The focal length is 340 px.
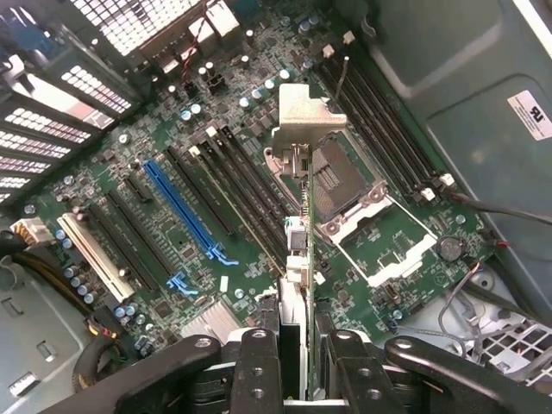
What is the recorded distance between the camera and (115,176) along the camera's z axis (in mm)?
288

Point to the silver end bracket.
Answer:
(302, 116)

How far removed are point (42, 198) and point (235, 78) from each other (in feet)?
0.634

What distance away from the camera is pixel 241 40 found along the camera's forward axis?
0.937 feet

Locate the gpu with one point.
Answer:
(297,250)

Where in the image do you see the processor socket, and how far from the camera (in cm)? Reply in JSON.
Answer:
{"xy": [349, 181], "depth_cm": 29.2}

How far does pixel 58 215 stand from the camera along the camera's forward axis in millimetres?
288

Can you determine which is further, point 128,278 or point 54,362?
point 128,278

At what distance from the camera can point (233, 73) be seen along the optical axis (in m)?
0.288

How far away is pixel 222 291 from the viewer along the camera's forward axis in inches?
11.55

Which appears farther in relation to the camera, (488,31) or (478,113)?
(478,113)

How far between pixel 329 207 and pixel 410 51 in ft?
0.440

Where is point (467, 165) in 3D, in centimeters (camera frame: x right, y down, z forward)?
(15.5, -3.7, 27.3)

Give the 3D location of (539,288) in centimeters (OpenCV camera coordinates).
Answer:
(23.3, 6.8, 29.5)

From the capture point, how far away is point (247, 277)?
0.294 metres

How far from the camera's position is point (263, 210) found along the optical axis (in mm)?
291

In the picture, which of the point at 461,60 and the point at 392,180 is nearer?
the point at 461,60

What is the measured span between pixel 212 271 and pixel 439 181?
0.669ft

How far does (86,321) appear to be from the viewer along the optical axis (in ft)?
0.877

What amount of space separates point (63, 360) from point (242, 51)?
0.277 meters
